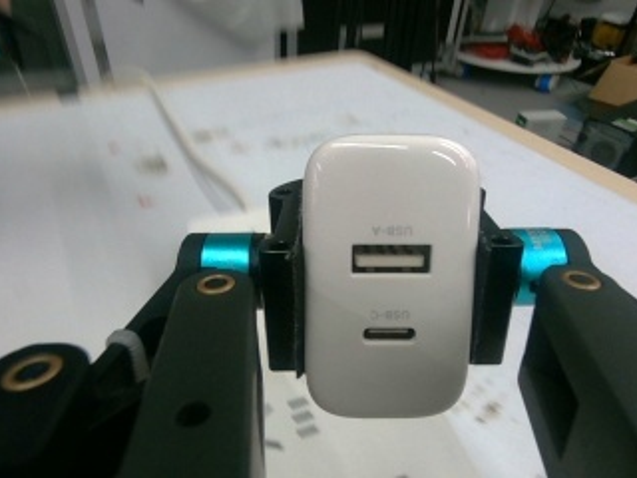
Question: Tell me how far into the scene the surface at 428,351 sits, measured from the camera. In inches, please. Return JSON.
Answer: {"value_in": 3.4}

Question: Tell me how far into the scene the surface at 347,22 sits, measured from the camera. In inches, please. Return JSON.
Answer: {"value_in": 76.4}

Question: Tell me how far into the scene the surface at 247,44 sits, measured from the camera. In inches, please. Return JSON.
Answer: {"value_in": 75.6}

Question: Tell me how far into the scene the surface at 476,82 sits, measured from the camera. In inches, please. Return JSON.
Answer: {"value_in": 100.2}

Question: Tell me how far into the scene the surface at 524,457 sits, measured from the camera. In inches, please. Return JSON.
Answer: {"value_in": 7.6}

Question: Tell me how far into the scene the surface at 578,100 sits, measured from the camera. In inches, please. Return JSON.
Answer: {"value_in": 92.8}

